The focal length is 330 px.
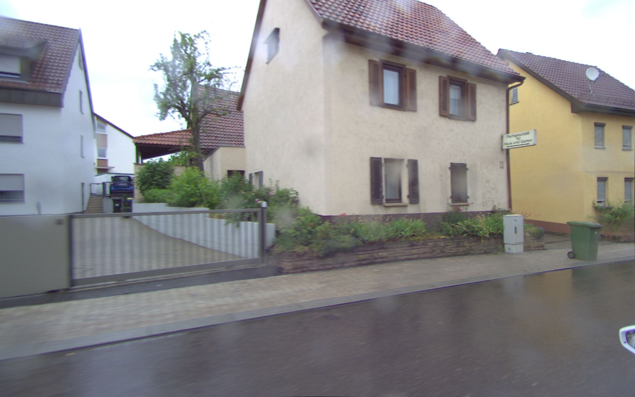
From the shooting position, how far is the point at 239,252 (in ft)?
27.6

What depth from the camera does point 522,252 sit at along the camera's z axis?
9.82m

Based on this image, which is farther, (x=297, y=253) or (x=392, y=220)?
(x=392, y=220)

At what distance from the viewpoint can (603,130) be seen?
50.3 ft

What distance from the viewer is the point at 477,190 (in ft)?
36.8

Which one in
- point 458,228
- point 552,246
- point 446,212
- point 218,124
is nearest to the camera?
point 458,228

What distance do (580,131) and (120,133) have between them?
4352cm

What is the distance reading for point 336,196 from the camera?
8.51m

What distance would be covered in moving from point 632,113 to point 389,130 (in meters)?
14.7

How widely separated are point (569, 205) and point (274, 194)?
13.9m

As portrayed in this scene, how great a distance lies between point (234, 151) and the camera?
14.6 metres

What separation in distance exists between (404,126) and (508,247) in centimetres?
482

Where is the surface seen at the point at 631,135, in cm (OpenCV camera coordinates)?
(1548, -311, 1616)

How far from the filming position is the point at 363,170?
29.3ft

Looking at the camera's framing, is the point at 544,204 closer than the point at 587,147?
No

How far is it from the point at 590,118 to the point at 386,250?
535 inches

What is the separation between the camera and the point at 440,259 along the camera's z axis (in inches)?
332

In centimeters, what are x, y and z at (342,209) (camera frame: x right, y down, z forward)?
(59, 21, 859)

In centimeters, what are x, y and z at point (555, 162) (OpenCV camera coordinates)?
(1126, -178, 1558)

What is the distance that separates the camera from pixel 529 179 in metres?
16.7

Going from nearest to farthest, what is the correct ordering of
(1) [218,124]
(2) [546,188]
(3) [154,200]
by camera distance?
(3) [154,200] < (2) [546,188] < (1) [218,124]

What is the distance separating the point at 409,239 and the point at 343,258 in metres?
2.14

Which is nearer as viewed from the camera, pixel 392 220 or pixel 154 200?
pixel 392 220
